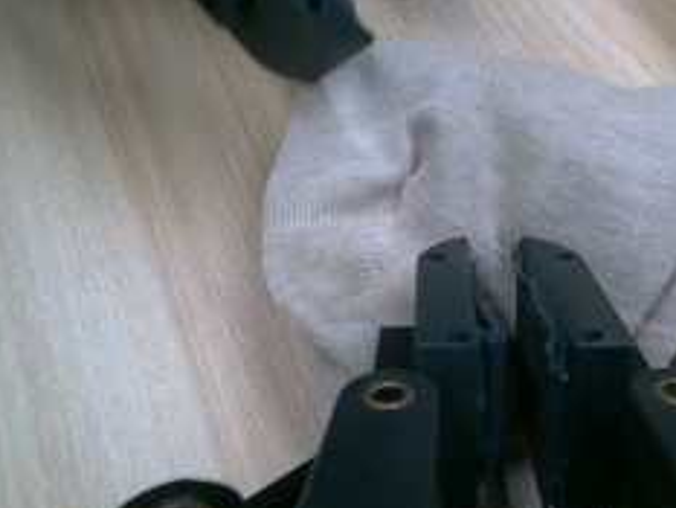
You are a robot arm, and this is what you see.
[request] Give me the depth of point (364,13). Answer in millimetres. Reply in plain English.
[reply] The z-distance from the camera to point (364,13) is 158 millimetres.
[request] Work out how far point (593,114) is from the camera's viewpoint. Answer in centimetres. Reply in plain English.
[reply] Seen from the camera, point (593,114) lies at a depth of 9.0 centimetres.
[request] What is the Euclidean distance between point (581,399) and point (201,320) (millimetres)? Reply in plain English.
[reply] The distance separating point (581,399) and point (201,320) is roughly 80 millimetres.
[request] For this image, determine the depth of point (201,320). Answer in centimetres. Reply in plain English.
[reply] The depth of point (201,320) is 12.5 centimetres.
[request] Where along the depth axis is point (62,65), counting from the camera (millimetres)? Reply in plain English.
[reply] From the viewpoint of this photo, point (62,65) is 158 millimetres away.
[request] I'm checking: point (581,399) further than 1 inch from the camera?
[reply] yes
